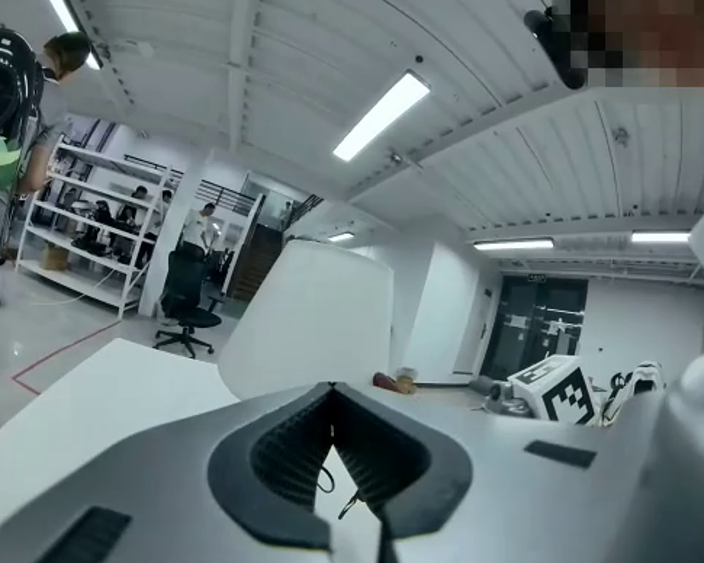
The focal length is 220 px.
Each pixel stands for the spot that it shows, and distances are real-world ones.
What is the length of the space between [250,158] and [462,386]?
5.72 metres

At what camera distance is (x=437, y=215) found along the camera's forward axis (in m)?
3.53

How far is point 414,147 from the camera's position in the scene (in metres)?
2.22

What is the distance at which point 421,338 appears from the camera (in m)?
3.41

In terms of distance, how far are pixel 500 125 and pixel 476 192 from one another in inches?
52.38

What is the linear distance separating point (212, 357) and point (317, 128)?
2.96m

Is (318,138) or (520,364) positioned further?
(520,364)

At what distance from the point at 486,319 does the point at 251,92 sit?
5.55 metres

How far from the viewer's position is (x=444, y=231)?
353.8 cm

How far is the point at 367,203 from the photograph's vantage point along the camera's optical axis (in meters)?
3.91

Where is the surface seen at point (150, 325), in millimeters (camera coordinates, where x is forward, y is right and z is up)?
(2044, -2485, -572)

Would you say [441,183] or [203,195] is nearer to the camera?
[441,183]

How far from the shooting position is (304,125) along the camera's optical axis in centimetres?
227.4

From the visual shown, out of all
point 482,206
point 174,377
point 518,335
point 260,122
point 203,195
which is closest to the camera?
point 174,377

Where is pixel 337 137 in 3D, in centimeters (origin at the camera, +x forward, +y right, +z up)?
(237.8, -14.7, 176.8)

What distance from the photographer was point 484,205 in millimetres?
2861

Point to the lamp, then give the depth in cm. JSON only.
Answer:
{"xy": [308, 324], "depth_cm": 20.3}

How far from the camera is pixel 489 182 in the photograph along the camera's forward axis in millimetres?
2353
